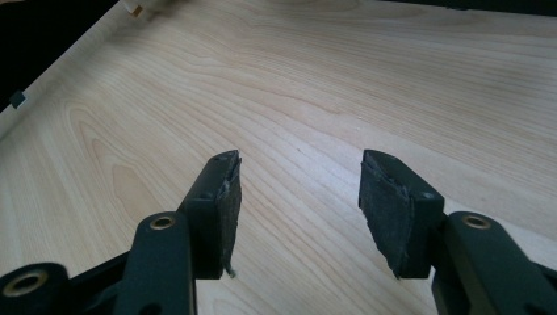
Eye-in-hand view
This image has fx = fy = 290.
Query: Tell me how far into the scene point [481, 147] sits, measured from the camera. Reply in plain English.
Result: Looks like 5.4 inches.
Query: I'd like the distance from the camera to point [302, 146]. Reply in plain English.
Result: 7.0 inches.
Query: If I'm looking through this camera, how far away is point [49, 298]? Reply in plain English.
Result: About 1.9 inches.
